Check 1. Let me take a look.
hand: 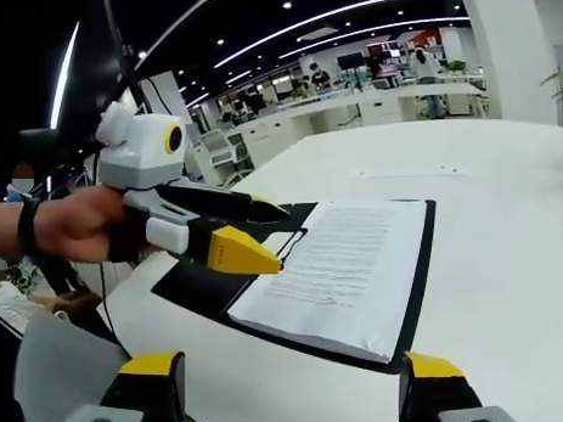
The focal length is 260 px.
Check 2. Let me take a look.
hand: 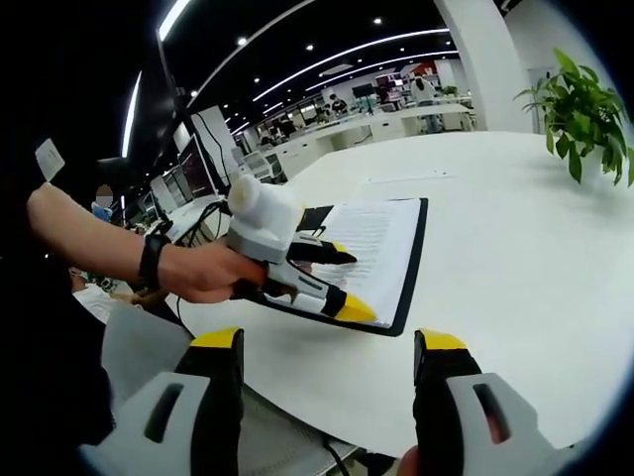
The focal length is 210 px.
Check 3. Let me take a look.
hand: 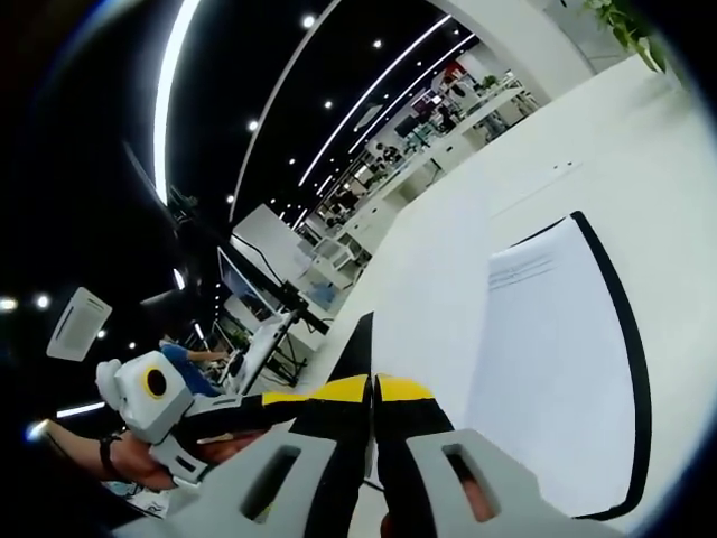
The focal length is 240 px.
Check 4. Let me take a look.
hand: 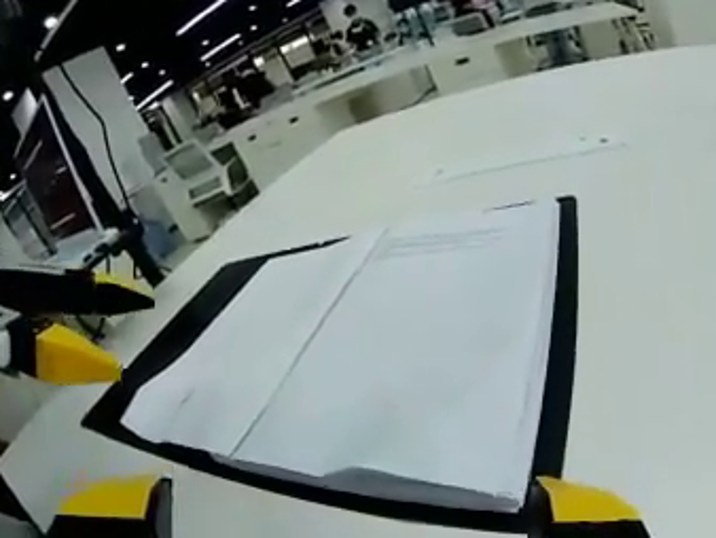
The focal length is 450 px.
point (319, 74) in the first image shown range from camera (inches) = 199.8
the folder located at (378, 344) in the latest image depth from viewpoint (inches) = 12.4
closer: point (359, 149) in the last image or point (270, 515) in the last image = point (270, 515) in the last image
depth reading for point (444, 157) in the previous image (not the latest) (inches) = 79.2
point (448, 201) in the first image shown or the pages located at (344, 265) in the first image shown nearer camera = pages located at (344, 265) in the first image shown
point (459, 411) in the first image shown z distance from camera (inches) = 2.2
